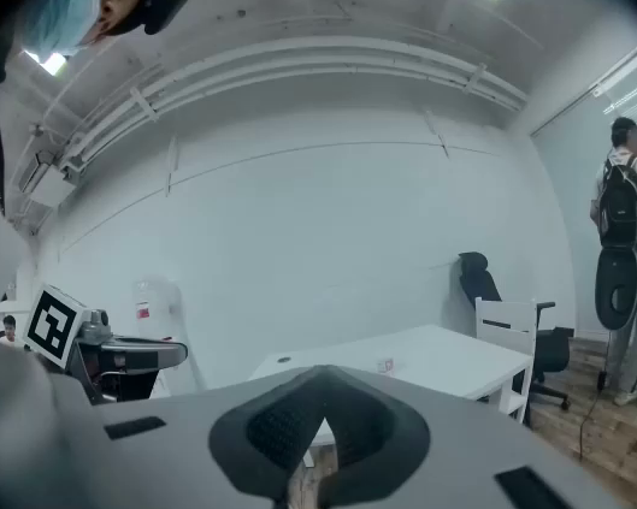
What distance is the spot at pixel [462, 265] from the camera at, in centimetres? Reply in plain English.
The distance between the lens and the spot at pixel [462, 265] is 111.4 cm.
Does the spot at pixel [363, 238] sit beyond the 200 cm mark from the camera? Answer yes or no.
no
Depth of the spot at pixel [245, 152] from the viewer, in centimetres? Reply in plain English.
In this image, the depth of the spot at pixel [245, 152] is roughly 138.5 cm.
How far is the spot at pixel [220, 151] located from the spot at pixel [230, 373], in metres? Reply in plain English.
The 3D distance between the spot at pixel [220, 151] and the spot at pixel [230, 373] comes to 1.779 m.
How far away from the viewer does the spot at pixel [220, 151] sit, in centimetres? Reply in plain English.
The spot at pixel [220, 151] lies at roughly 140.2 cm from the camera.
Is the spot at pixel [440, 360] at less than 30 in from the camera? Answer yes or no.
yes
